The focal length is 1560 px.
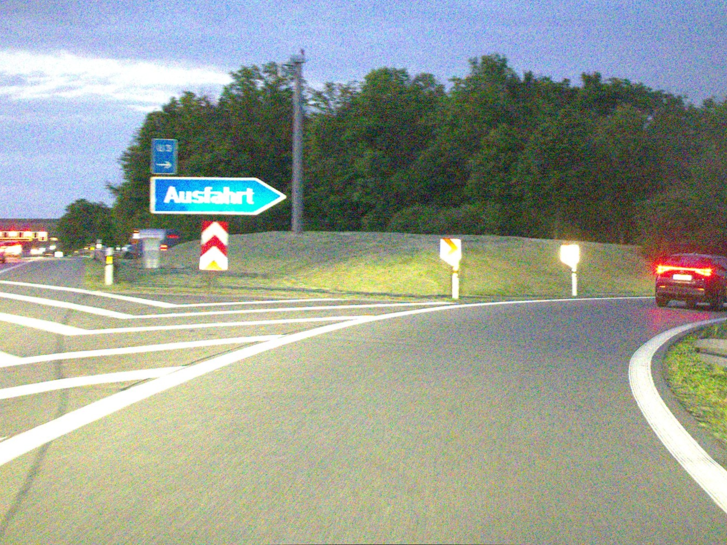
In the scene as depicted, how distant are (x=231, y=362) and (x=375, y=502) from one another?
8.69m

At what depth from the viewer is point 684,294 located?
143 feet

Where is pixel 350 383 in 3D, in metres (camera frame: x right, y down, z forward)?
(-0.14, 1.13, 15.98)

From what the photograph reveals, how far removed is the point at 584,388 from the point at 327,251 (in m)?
39.9

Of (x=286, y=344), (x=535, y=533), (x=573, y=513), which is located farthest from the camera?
(x=286, y=344)

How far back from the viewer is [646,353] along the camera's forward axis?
2385cm

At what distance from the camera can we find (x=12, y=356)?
17.7 m

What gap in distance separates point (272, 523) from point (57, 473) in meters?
1.94

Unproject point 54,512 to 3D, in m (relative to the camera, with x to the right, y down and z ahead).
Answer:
(-1.63, 1.26, 8.25)

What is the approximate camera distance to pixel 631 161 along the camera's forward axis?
73.6 metres

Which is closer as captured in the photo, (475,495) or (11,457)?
(475,495)

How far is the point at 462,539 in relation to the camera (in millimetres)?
8040

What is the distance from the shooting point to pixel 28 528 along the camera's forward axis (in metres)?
7.90

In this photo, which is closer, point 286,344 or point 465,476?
point 465,476

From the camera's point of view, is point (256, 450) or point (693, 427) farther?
point (693, 427)

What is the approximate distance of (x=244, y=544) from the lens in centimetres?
766

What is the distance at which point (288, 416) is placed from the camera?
13.0 meters

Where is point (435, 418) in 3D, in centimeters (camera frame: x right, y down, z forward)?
(62, 124, 1330)

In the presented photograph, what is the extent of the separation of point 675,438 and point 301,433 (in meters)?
3.15

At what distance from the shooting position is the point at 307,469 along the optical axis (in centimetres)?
1024

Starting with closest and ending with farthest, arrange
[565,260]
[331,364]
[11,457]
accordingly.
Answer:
[11,457]
[331,364]
[565,260]

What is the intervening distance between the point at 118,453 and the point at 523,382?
24.9 ft

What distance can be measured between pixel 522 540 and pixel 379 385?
7.92 meters
